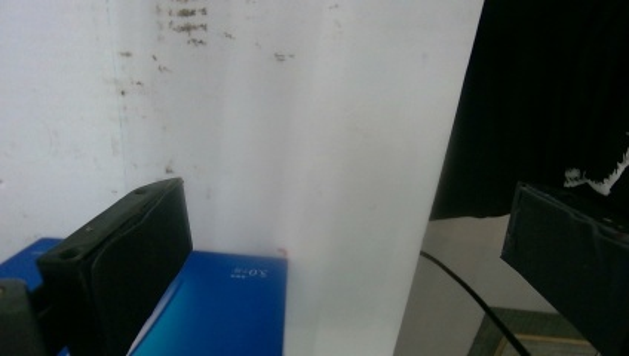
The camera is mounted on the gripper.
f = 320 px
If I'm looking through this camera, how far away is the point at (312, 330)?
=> Around 37.1 centimeters.
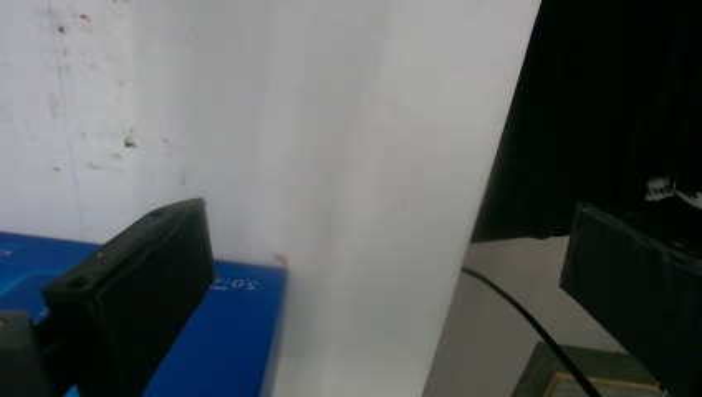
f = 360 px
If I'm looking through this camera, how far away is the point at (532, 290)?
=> Around 114.5 centimeters.
